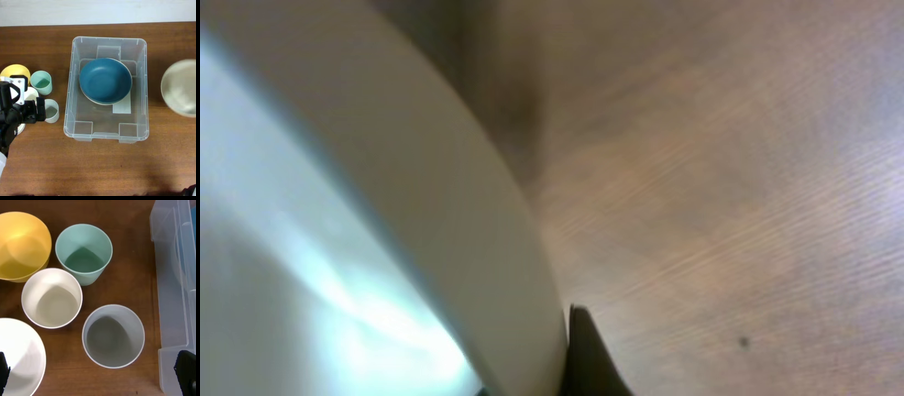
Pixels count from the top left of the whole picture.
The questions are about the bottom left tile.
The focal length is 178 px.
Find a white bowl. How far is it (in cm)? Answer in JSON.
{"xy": [0, 338], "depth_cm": 27.1}
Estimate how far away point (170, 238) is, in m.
0.24
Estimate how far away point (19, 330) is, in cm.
26.4
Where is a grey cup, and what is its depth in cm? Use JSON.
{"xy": [113, 335], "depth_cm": 29.1}
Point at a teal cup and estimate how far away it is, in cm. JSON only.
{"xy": [84, 253], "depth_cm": 31.1}
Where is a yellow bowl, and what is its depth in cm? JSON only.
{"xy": [12, 244], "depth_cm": 32.3}
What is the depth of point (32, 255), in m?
0.32
